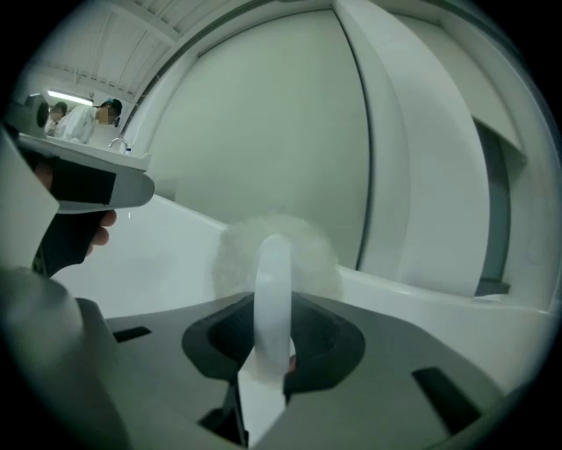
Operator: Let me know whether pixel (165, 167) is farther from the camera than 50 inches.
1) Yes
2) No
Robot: 2) No
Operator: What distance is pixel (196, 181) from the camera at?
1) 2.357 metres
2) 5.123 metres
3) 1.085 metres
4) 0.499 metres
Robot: 4) 0.499 metres
